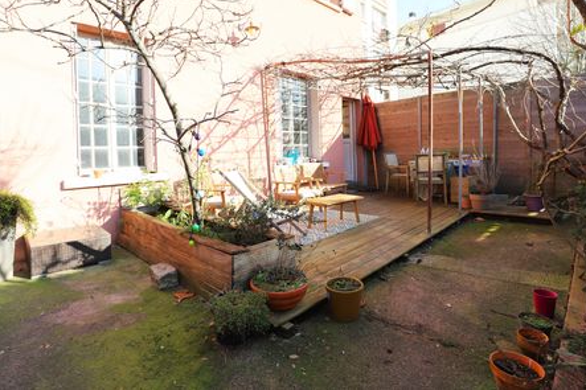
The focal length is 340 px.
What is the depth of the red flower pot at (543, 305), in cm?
229.1
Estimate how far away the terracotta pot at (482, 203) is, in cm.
544.5
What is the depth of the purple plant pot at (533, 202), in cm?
511.7
